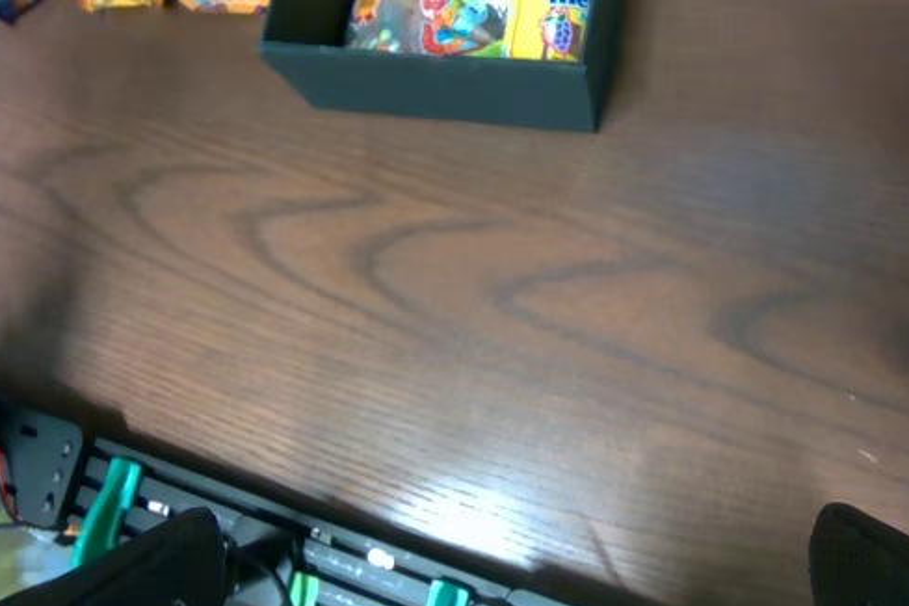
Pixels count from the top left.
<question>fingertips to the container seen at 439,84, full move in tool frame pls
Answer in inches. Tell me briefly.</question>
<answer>1.7 inches left, 2.2 inches up and 12.3 inches forward, gripper frame.</answer>
